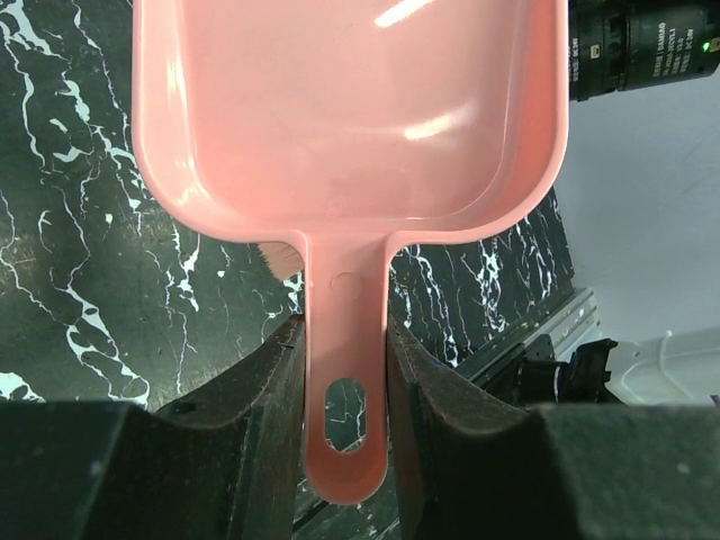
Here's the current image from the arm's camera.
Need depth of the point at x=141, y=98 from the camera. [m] 0.142
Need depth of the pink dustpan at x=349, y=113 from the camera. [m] 0.161
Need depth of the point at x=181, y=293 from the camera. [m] 0.335
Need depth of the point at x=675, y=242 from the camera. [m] 0.683
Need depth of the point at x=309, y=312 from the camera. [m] 0.135
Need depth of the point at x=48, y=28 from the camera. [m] 0.296
